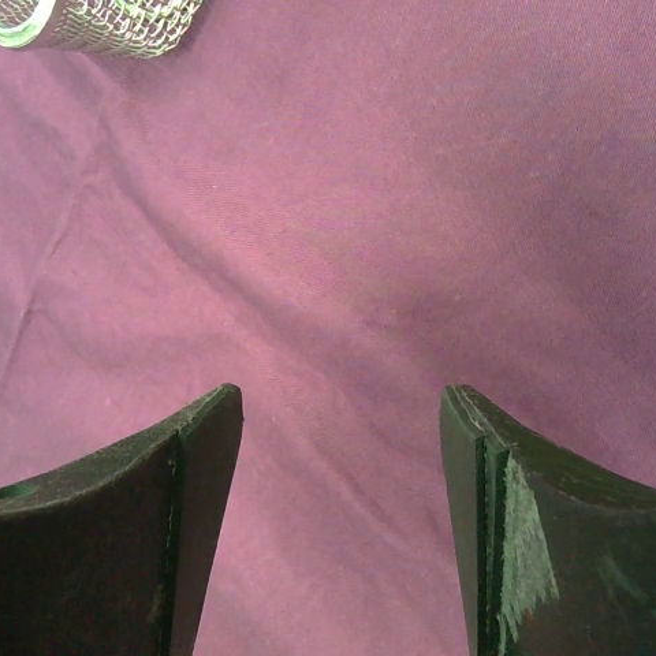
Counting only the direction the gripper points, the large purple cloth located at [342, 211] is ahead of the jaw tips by 9.1 centimeters.
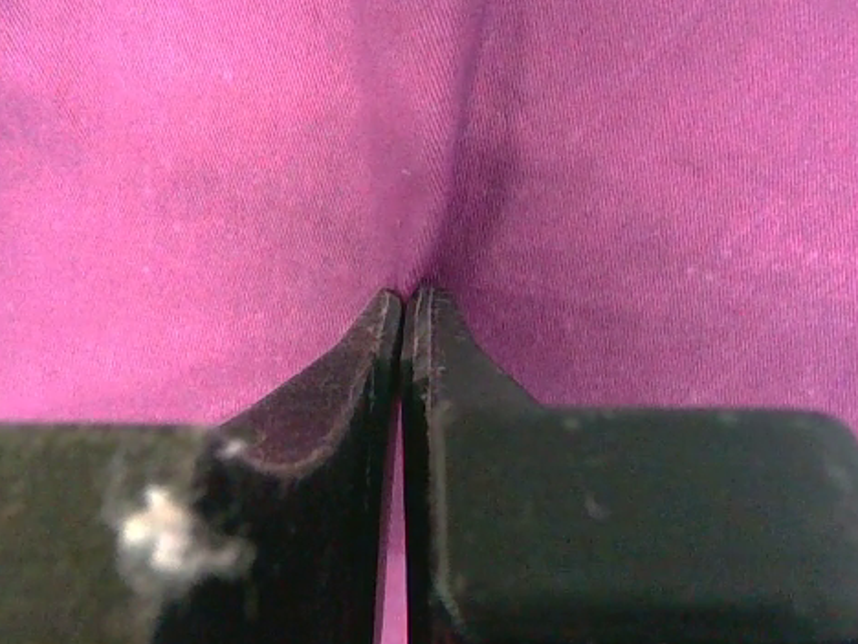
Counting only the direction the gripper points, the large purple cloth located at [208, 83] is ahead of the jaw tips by 3.2 centimeters.
